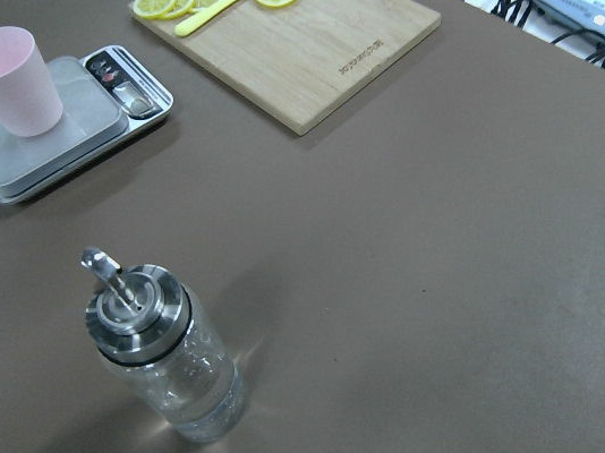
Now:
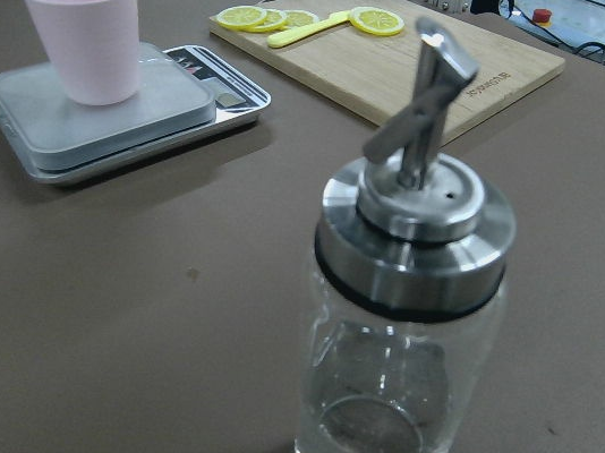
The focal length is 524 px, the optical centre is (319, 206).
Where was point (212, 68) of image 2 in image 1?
[127, 71]
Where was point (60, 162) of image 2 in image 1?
[12, 189]
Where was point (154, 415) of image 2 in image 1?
[89, 368]
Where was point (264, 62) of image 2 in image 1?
[177, 49]
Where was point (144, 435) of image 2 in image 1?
[83, 381]
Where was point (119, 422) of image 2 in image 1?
[68, 375]
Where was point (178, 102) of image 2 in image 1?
[94, 121]
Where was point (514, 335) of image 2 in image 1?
[329, 293]
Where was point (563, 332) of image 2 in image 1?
[364, 287]
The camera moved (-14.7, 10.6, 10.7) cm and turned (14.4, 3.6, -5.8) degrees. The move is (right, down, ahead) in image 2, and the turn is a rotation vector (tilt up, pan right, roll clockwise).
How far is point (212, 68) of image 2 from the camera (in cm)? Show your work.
Same point in image 1: (127, 71)
Lens distortion: small
With the camera's turn undone = (127, 71) rotated by (-14.4, -3.6, 5.8) degrees = (105, 184)
Disparity in y = 184 - 68 = 116 px
Pixels from centre = 184 - 206 = -22 px
Depth = (focal length * move down - pixels from centre * move ahead) / disparity = (524 * 10.6 - (-22) * 10.7) / 116 = (5554.4 - (-235.4)) / 116 = 5789.8 / 116 = 49.9 cm
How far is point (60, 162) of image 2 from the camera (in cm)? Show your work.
Same point in image 1: (12, 189)
Lens distortion: small
With the camera's turn undone = (12, 189) rotated by (-14.4, -3.6, 5.8) degrees = (-43, 289)
Disparity in y = 289 - 162 = 127 px
Pixels from centre = 289 - 206 = 83 px
Depth = (focal length * move down - pixels from centre * move ahead) / disparity = (524 * 10.6 - 83 * 10.7) / 127 = (5554.4 - 888.1) / 127 = 4666.3 / 127 = 36.7 cm
